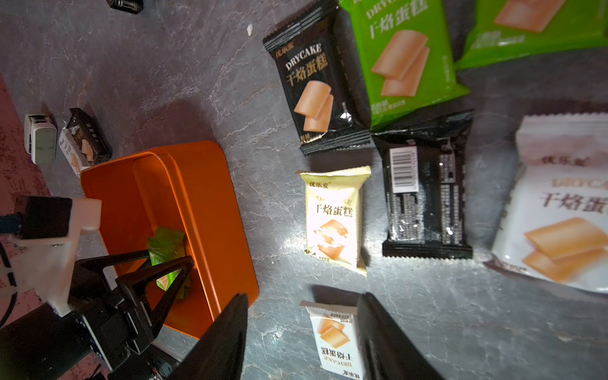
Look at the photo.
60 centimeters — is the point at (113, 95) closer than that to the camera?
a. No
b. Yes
b. Yes
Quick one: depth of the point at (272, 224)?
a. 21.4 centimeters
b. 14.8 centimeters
a. 21.4 centimeters
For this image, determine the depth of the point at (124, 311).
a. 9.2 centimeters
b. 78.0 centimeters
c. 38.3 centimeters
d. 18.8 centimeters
d. 18.8 centimeters
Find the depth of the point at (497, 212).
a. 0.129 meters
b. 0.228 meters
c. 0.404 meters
a. 0.129 meters
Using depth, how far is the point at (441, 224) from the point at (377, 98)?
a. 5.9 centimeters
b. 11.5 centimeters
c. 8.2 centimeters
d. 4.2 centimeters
c. 8.2 centimeters
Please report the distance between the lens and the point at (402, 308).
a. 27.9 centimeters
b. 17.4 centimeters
b. 17.4 centimeters
